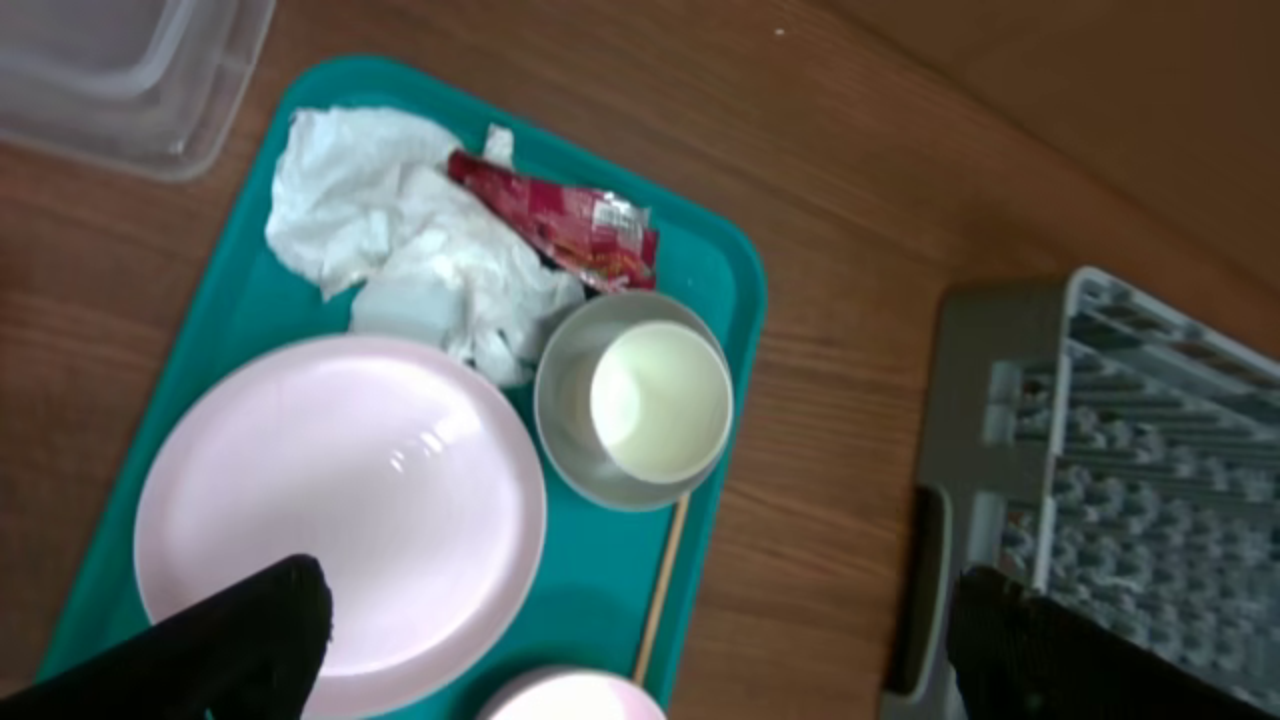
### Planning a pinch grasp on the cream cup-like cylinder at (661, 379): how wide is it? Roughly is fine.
Around 74 mm.

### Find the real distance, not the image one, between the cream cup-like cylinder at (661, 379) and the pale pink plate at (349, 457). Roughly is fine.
Around 166 mm.

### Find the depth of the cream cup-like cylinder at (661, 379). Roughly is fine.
Around 330 mm.

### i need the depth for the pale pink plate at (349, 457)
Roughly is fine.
Around 334 mm.

